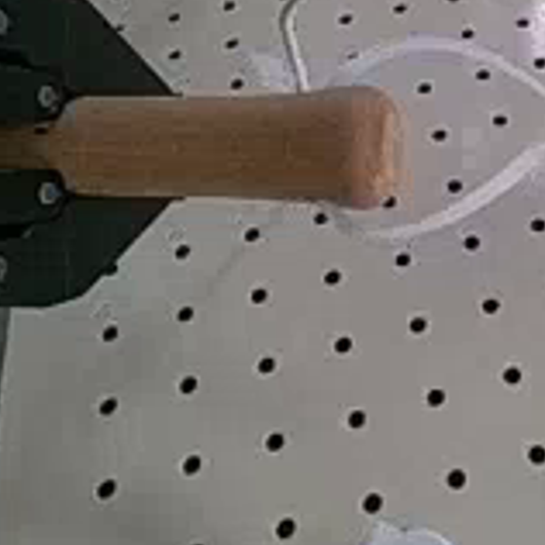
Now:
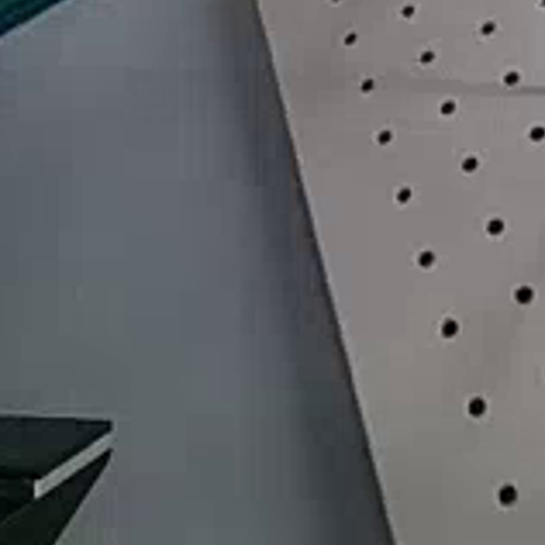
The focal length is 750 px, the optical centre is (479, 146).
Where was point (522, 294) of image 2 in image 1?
[184, 313]
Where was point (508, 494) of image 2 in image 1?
[107, 489]
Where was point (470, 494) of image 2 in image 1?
[73, 485]
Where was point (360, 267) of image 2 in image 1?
hidden
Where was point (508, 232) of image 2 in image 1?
[192, 259]
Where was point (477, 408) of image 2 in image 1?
[108, 408]
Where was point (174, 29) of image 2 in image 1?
out of view
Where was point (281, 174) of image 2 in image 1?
hidden
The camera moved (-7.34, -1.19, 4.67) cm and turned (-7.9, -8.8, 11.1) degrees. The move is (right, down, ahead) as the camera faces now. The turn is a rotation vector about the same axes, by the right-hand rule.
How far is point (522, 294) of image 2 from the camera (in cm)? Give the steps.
Same point in image 1: (184, 313)
Lens distortion: small
Corrected for the turn = (184, 313) rotated by (7.9, 8.8, -11.1) degrees = (340, 242)
Parallax in x = 340 − 522 = -182 px
Pixels from centre = 340 − 479 = -139 px
Depth = (focal length × move right − pixels from centre × move ahead) ÷ parallax = (750 × (-7.34) − (-139) × 4.67) ÷ (-182) = (-5505 − (-649.13)) ÷ (-182) = -4855.87 ÷ (-182) = 26.7 cm
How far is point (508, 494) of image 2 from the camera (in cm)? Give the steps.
Same point in image 1: (107, 489)
Lens distortion: too large to triangulate
Depth by eye ≈ 23.8 cm
